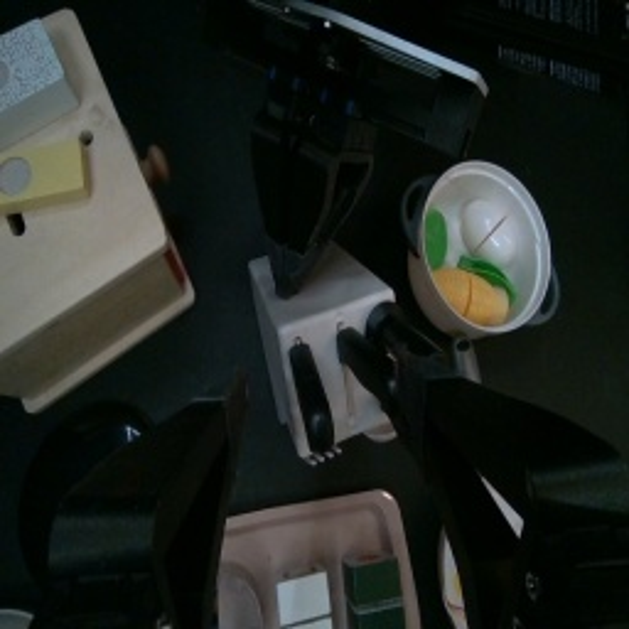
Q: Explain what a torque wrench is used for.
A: A torque wrench is used to tighten a bolt or nut to a specific torque.
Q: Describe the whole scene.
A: A dark surface holds what look like toy kitchen items, including a pale block with black-handled utensils, a small white pot of pretend food and a pinkish tray with blocks in it. A light wooden box with a knob stands at the left. Dark gripper parts reach in from the bottom, and another black mechanism comes down from the top.
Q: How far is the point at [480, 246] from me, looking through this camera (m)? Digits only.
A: 0.35
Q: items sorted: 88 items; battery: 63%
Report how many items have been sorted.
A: 88 items
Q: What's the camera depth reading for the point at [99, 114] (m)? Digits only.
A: 0.23
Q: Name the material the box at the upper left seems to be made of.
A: Light wood
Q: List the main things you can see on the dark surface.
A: Wooden box, pot of toy food, utensil block, pink tray
